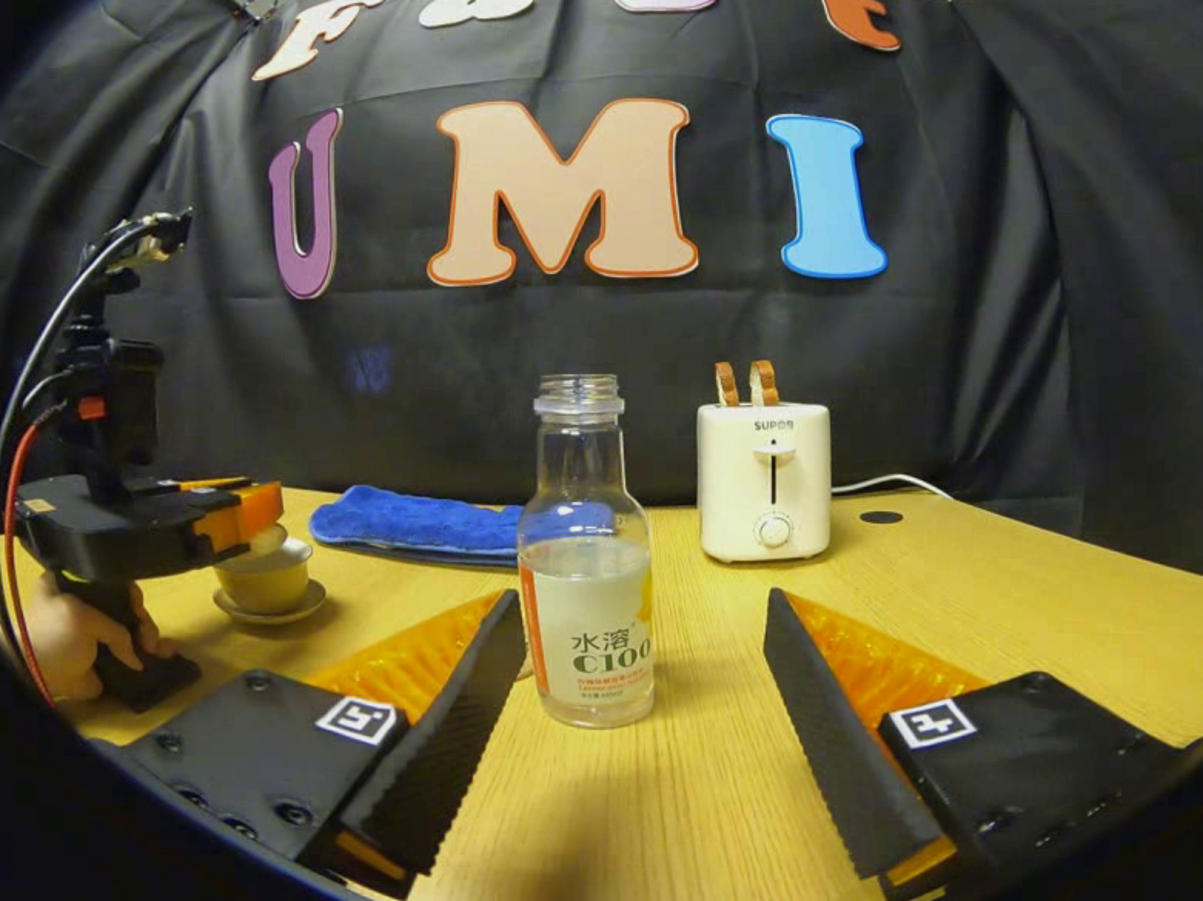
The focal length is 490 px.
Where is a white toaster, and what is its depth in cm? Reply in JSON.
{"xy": [761, 479], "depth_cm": 42.7}
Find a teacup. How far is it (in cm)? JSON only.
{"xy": [265, 579], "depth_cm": 23.1}
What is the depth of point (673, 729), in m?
0.188
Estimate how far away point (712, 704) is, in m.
0.209
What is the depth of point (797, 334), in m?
0.651
